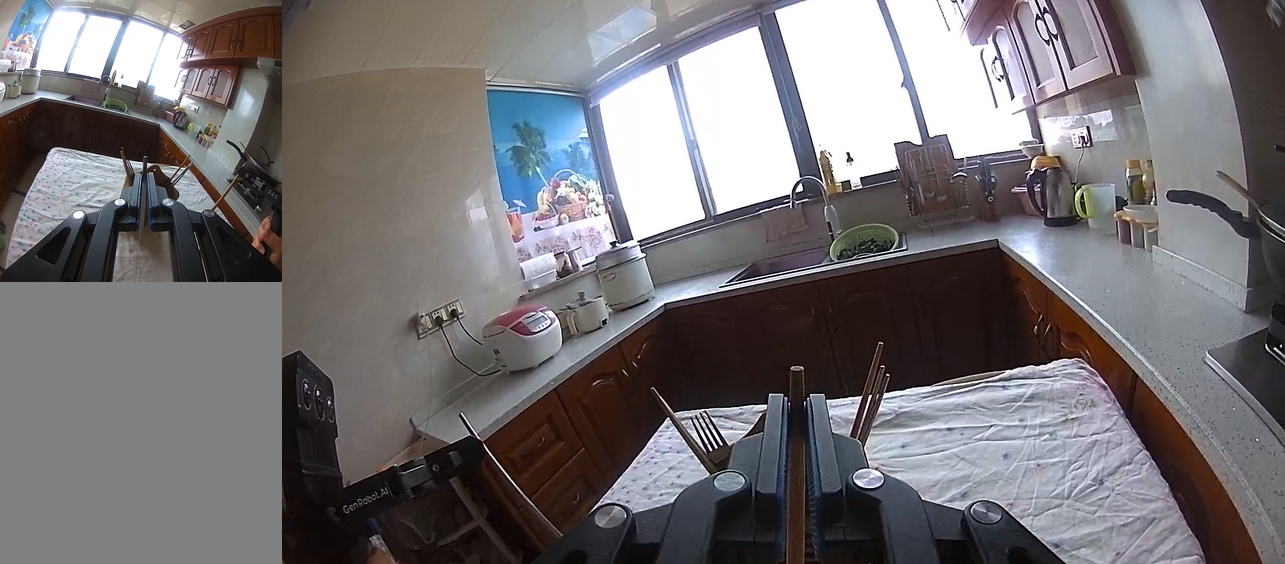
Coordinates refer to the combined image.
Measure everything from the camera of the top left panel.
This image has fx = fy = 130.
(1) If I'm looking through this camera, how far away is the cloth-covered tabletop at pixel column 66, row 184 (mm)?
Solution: The cloth-covered tabletop at pixel column 66, row 184 sits about 397 millimeters away.
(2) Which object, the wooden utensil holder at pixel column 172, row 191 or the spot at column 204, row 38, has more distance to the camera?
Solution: I think the spot at column 204, row 38.
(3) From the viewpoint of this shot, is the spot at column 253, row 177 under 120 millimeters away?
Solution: Nope.
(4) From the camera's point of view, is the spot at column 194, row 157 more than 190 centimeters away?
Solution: Nope.
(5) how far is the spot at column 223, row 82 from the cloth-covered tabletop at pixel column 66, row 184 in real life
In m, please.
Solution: Best guess: 1.41 meters.
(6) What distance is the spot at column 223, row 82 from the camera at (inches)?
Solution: Looks like 40 inches.
